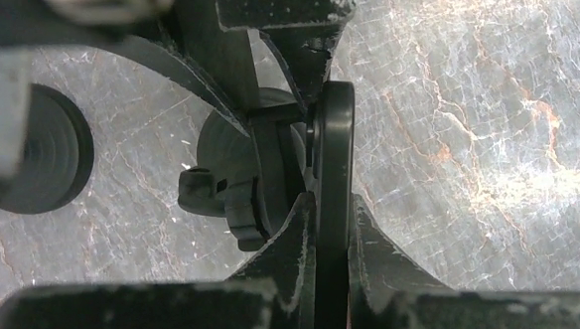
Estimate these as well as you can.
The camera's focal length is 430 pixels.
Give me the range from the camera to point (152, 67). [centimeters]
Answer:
about 12.9 centimeters
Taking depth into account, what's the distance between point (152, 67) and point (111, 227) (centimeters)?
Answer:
about 30.5 centimeters
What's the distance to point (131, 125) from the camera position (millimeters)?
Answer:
about 385 millimeters
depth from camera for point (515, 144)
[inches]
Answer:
about 12.9 inches
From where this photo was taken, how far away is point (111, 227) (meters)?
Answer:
about 0.400 meters
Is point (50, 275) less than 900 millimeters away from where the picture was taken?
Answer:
yes
